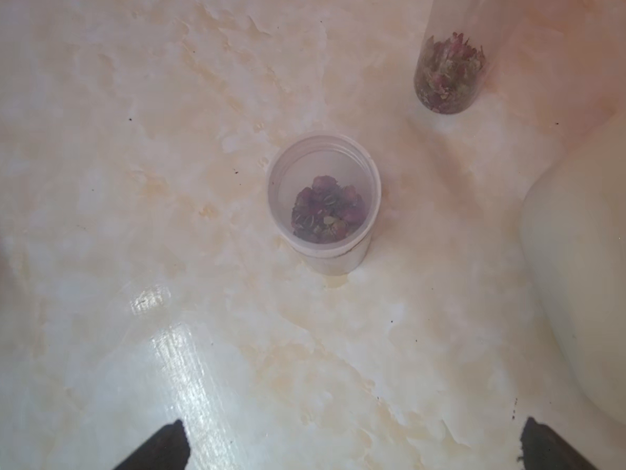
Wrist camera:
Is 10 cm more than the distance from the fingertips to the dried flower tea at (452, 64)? no
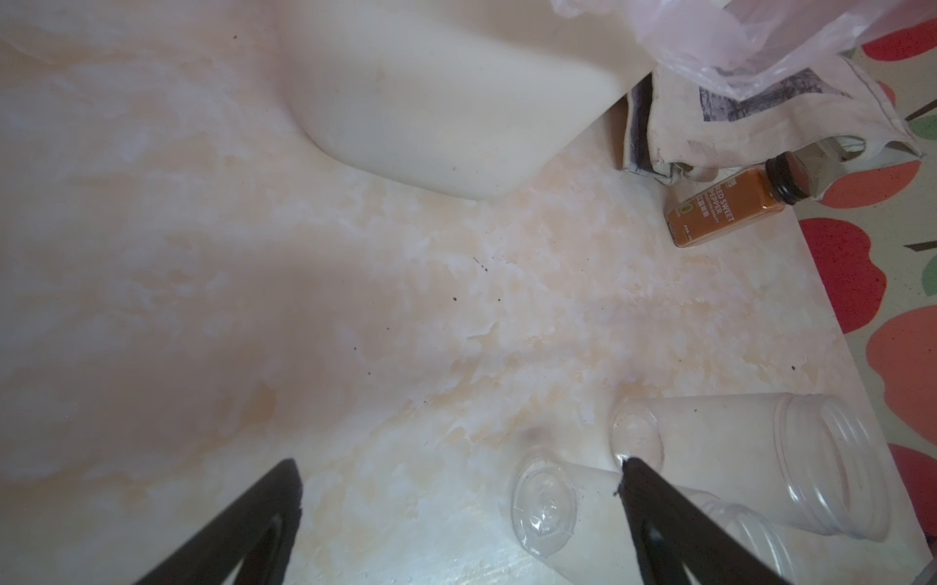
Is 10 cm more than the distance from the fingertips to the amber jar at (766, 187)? no
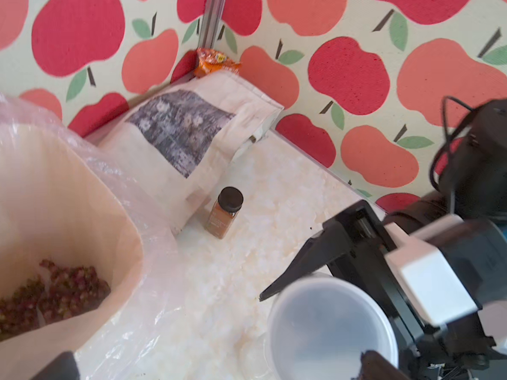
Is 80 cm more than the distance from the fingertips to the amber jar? yes
